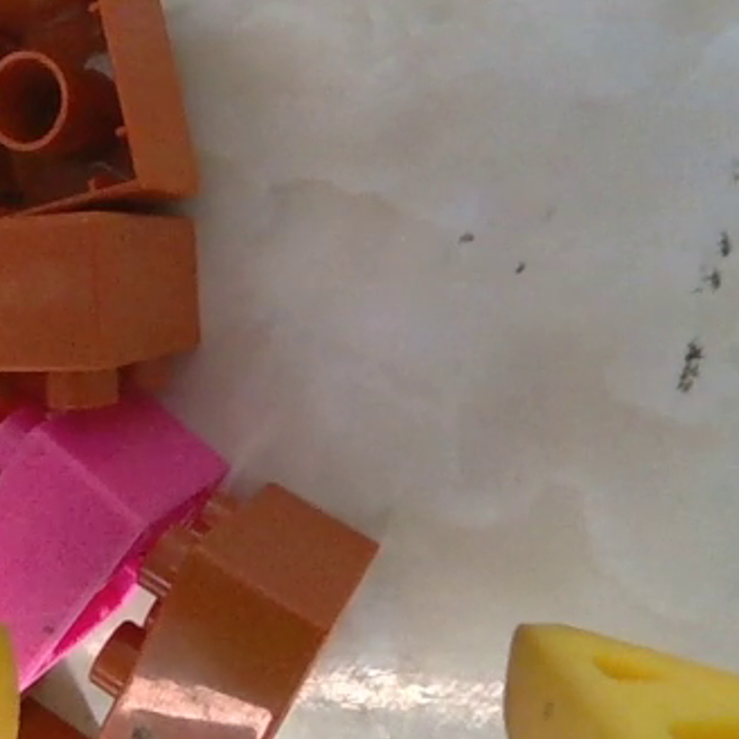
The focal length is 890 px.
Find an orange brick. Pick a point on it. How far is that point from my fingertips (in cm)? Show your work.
Where the fingertips would meet: at (263, 668), depth ~ 9.3 cm
Orange brick: at (224, 640), depth ~ 11.3 cm
Forward = object depth - fingertip depth = 11.3 - 9.3 = 2.0 cm
Right of the fingertips ~ -0.5 cm
Down from the fingertips ~ 0.4 cm
Straight-line distance = sqrt(forward**2 + right**2 + down**2) = sqrt(2.0**2 + (-0.5)**2 + 0.4**2) = 2.1 cm
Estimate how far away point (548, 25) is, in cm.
11.7
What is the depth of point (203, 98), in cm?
13.3
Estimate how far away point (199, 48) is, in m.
0.132
